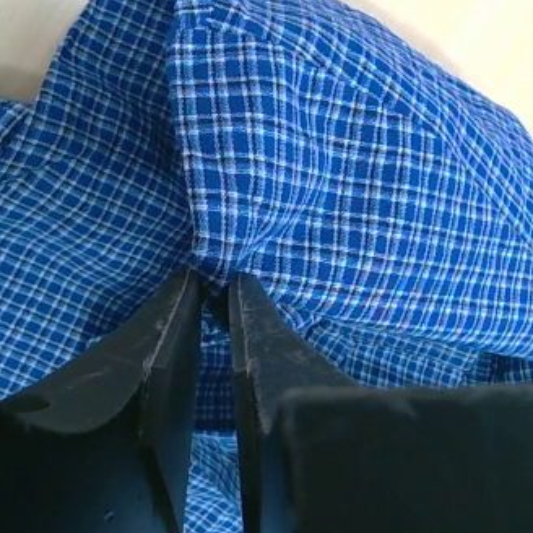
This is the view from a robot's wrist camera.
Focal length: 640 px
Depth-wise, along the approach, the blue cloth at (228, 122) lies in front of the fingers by 37 mm.
